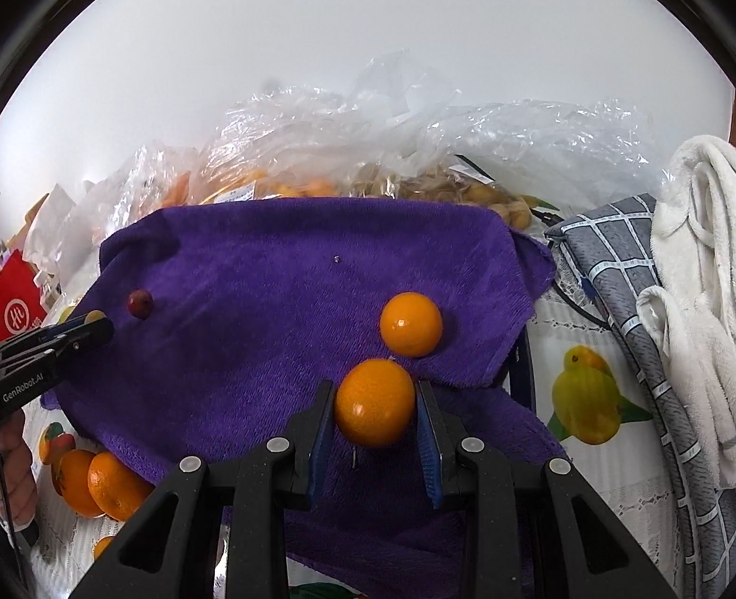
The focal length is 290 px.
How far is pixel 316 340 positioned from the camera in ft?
0.53

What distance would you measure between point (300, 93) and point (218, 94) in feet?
0.47

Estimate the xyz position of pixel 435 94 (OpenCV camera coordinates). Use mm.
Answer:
(52, -165, 189)

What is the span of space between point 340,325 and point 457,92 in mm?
206

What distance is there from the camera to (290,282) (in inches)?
7.79

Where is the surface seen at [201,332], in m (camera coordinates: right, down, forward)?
(-0.111, 0.021, 0.171)

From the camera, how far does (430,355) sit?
0.467 feet

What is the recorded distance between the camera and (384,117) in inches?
8.47

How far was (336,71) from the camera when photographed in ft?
0.74

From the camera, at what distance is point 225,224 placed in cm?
23.9

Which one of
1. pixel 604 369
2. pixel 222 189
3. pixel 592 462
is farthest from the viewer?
pixel 222 189

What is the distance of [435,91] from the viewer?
18.7cm

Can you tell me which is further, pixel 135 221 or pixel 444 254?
pixel 135 221

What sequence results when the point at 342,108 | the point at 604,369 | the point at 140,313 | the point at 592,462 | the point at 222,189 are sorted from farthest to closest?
the point at 222,189 > the point at 342,108 > the point at 140,313 > the point at 604,369 > the point at 592,462

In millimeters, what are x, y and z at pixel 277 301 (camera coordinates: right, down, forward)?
(-60, 1, 187)

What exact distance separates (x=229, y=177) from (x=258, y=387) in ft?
0.72

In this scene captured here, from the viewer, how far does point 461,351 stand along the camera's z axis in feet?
0.44

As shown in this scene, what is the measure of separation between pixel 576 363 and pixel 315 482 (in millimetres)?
157

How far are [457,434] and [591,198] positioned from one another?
251 millimetres

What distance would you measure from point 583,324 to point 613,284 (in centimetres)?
3.7

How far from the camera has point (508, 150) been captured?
16.4 centimetres

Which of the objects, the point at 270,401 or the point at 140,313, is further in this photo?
the point at 140,313

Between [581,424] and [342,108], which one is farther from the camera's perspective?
[342,108]
